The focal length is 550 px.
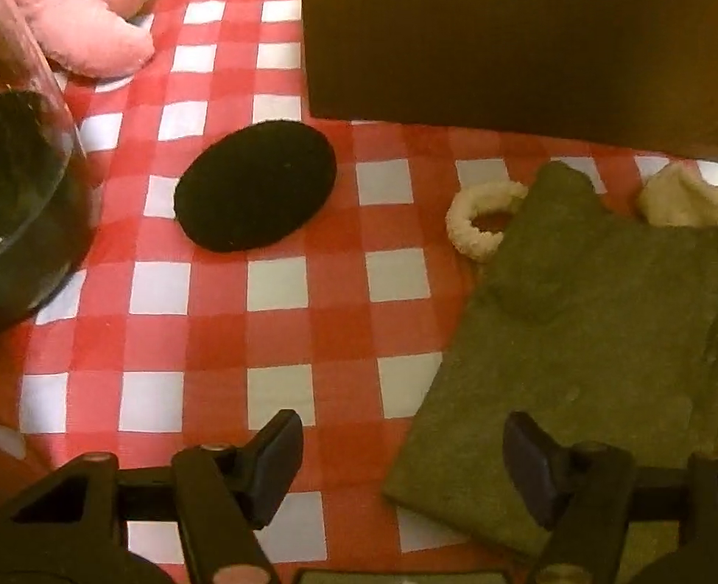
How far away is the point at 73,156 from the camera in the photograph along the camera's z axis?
0.223 meters

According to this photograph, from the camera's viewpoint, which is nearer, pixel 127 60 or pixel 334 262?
pixel 334 262

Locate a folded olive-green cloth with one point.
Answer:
(590, 351)

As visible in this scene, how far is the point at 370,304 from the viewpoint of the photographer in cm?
24.5

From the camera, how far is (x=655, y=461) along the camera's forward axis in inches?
7.76

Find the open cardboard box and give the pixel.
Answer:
(568,63)

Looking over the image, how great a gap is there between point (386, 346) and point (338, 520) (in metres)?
0.077

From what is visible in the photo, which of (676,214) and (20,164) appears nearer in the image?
(20,164)

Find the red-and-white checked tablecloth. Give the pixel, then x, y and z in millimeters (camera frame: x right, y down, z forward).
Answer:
[199, 336], at (-70, 19, 235)

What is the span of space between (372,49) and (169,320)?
0.158 meters

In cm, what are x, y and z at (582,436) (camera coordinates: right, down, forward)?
(8.9, 5.9, 20.4)

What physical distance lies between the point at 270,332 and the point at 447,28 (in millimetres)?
160

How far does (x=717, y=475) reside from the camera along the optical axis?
0.077 m

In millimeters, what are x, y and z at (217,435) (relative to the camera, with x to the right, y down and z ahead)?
(-58, 58, 214)

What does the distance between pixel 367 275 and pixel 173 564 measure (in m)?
0.152

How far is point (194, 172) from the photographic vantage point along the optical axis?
267mm

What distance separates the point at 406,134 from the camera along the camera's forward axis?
0.956ft

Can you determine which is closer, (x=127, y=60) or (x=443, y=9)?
(x=443, y=9)

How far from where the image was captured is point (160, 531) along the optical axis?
0.193 metres

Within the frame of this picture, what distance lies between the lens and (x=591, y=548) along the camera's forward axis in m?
0.065

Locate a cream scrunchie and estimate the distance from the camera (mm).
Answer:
[483,222], 264 mm
